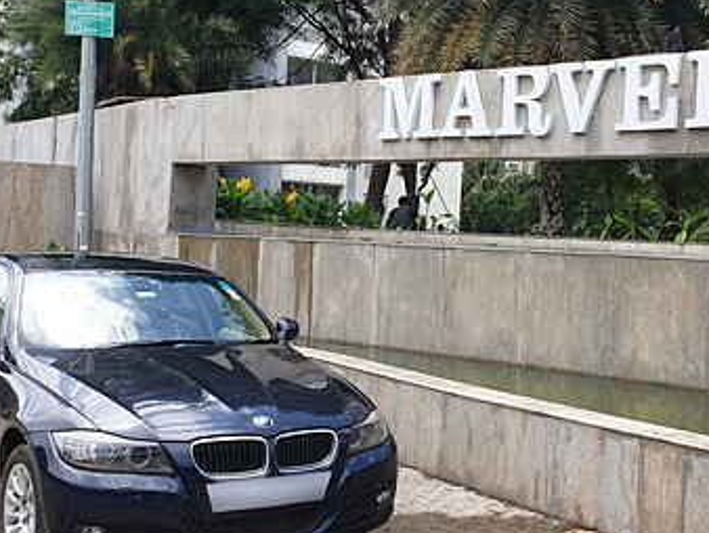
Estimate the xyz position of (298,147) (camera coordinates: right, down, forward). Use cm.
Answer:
(-62, -135, 1306)

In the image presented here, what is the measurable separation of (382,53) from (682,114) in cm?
1505

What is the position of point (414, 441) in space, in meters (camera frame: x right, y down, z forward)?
(0.43, 1.24, 8.04)

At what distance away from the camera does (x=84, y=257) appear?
7.13 meters

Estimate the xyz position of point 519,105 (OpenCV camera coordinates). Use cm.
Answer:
(157, -153, 1070)

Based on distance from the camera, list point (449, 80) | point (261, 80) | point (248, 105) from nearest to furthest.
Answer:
point (449, 80) → point (248, 105) → point (261, 80)

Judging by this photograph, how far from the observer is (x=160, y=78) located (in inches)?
931

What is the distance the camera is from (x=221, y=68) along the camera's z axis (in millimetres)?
23873

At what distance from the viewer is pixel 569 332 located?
997 centimetres

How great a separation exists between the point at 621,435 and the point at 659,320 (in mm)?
3048

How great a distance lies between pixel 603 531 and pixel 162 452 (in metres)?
2.82

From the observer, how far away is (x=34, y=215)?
1617 cm

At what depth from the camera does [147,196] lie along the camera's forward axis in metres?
14.9

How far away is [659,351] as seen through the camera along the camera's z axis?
30.4 ft

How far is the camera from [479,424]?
745 centimetres

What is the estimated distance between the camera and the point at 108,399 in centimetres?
536

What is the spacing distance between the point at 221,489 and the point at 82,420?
715 mm

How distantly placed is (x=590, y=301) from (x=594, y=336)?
0.32m

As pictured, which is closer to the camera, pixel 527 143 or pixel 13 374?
pixel 13 374

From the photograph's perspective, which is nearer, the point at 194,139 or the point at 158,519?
the point at 158,519

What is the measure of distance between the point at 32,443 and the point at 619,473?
3207 mm

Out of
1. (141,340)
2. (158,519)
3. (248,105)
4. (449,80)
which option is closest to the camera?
(158,519)

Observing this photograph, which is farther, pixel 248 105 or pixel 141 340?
pixel 248 105
